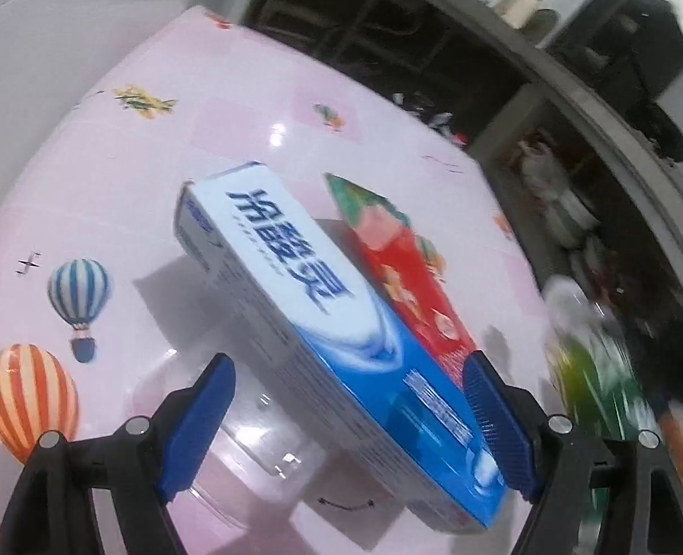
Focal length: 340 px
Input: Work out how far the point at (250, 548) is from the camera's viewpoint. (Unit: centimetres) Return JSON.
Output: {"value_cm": 13.2}
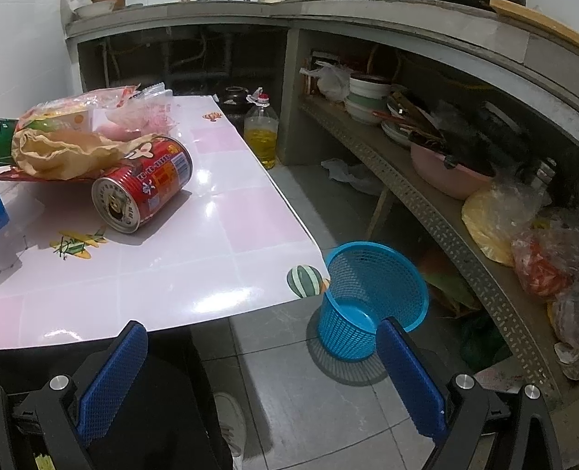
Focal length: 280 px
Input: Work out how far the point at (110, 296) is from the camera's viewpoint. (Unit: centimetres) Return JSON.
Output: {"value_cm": 18.8}
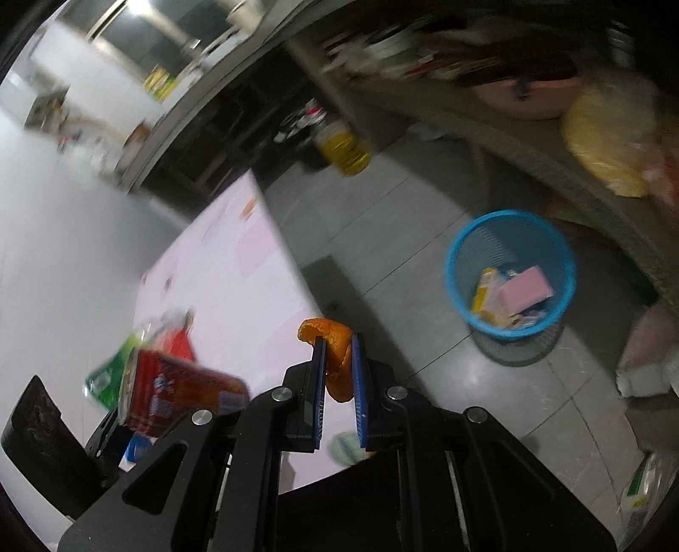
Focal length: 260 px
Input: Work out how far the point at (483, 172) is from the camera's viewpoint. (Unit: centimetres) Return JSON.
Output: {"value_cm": 53.7}
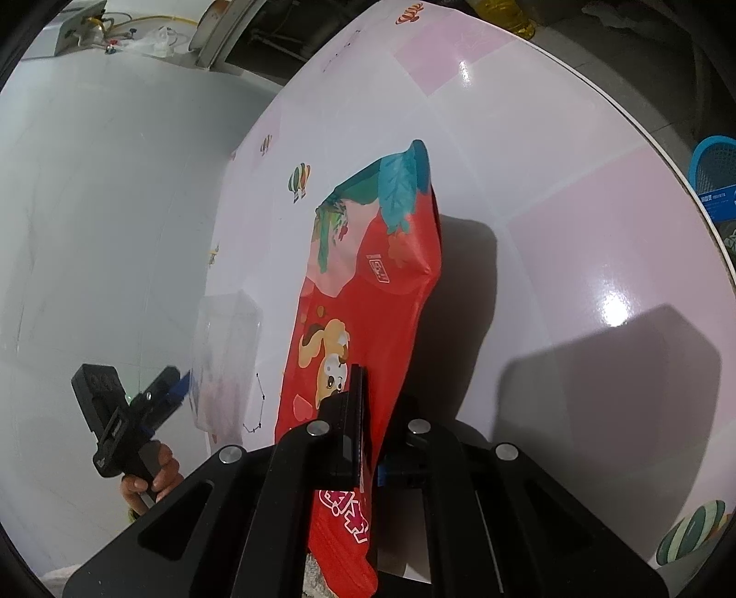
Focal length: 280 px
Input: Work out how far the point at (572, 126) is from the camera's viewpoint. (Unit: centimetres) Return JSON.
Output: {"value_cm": 7.3}
